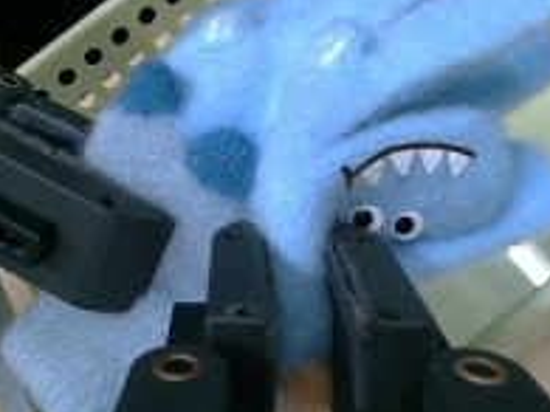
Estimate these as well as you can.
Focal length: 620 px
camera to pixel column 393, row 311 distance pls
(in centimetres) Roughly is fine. 7cm
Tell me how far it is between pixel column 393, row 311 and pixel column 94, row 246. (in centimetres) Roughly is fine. 6cm
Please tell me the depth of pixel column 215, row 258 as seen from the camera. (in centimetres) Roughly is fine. 9cm
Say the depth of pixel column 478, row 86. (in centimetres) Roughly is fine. 10cm
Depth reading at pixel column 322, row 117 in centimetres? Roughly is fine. 10cm
